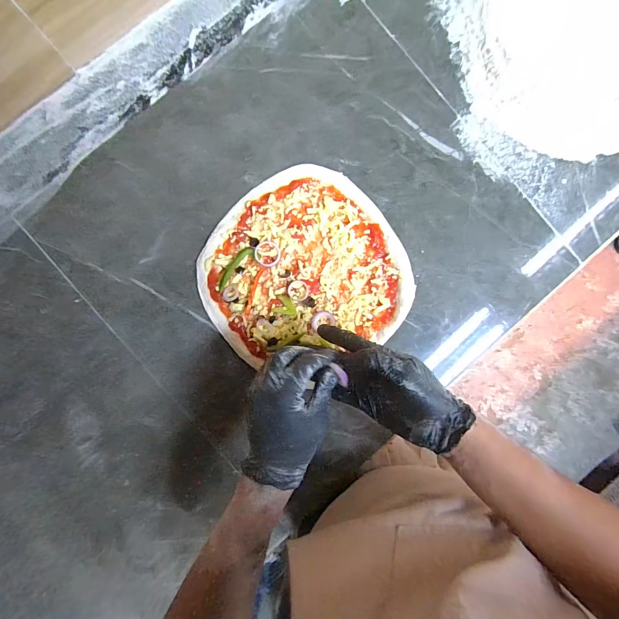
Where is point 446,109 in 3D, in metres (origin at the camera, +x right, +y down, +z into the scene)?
(0.209, -0.305, 0.489)

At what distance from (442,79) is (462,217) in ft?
0.707

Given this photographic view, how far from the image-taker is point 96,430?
1.551 ft

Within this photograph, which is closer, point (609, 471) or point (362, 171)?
point (362, 171)

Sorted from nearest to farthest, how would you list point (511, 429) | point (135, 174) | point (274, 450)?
point (274, 450)
point (135, 174)
point (511, 429)

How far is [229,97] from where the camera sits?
0.478 metres

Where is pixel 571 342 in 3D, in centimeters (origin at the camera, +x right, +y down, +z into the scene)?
(118.4, 15.0, 144.8)

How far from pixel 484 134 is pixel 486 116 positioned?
0.027 metres

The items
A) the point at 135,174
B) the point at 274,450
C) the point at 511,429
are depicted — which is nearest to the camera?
the point at 274,450

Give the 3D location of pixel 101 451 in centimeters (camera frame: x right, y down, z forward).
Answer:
(-30.6, 20.9, 47.2)

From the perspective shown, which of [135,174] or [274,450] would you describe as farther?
[135,174]

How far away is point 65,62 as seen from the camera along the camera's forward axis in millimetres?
442

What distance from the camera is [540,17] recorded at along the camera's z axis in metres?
0.484

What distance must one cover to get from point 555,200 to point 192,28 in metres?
0.605

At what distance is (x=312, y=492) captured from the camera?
0.435m

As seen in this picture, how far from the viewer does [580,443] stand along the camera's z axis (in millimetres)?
1437

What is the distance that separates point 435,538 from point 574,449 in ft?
5.238

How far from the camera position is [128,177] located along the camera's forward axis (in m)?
0.461

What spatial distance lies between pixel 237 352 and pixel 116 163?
321mm

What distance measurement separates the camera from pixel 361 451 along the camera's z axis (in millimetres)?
478

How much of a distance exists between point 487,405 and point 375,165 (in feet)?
4.460

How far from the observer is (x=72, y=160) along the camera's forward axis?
0.461m
